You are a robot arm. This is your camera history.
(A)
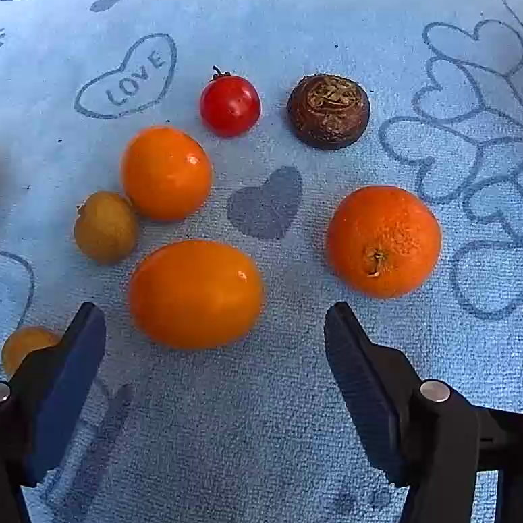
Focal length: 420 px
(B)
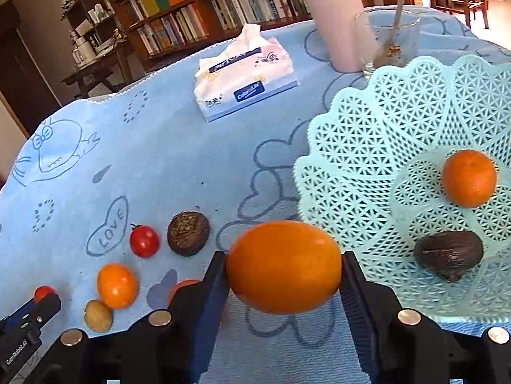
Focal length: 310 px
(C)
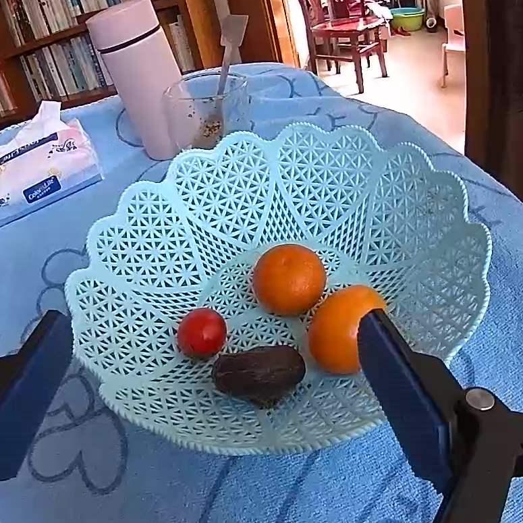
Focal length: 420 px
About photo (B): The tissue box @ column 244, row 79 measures 12.4cm across.
